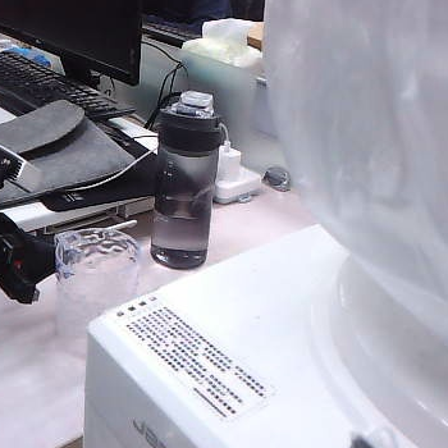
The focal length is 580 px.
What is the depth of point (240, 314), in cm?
27.4
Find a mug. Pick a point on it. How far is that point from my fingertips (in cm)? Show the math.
Where the fingertips would meet: pixel (120, 437), depth ~ 9.6 cm
Mug: pixel (94, 277), depth ~ 50.7 cm
Forward = object depth - fingertip depth = 50.7 - 9.6 = 41.1 cm
Right of the fingertips ~ -6.2 cm
Down from the fingertips ~ 2.1 cm
Total distance = sqrt(forward**2 + right**2 + down**2) = sqrt(41.1**2 + (-6.2)**2 + 2.1**2) = 41.6 cm
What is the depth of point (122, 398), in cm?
24.9
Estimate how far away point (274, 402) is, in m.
0.23
